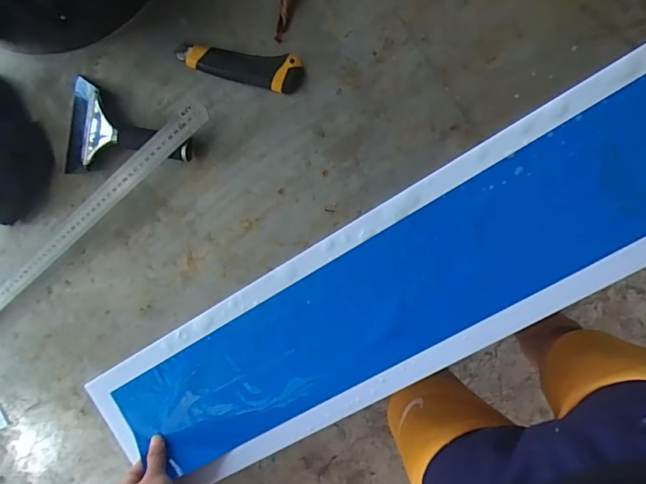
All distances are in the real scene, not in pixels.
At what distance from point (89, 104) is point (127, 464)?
474mm

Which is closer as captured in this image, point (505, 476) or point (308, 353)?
point (505, 476)

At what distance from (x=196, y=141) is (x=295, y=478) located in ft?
3.92

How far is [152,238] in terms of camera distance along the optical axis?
1.945 feet

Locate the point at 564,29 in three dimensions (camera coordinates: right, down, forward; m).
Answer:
(0.250, -0.221, 0.478)

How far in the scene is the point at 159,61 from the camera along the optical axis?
56.6 centimetres

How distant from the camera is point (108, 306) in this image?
614 mm

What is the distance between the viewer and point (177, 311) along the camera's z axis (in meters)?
0.59

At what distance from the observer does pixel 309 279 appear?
0.54 meters

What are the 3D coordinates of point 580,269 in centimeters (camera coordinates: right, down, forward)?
(28.2, 3.0, 50.4)

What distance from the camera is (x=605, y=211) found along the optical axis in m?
0.49

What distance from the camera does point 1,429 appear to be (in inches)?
26.09

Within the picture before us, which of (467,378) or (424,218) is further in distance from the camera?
(467,378)

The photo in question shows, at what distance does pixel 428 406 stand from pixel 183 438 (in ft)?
1.13

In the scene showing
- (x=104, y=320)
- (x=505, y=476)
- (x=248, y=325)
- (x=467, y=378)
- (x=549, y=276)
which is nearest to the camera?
(x=505, y=476)

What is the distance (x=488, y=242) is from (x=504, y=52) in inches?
8.06

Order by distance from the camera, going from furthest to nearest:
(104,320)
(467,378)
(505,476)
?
(467,378)
(104,320)
(505,476)

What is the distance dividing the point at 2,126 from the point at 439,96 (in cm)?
54.8

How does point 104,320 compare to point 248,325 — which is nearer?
point 248,325

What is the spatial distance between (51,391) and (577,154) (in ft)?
2.41

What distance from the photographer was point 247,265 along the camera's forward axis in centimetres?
57.4

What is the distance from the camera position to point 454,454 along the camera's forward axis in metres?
0.54

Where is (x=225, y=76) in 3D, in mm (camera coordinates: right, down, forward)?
(-117, -197, 547)
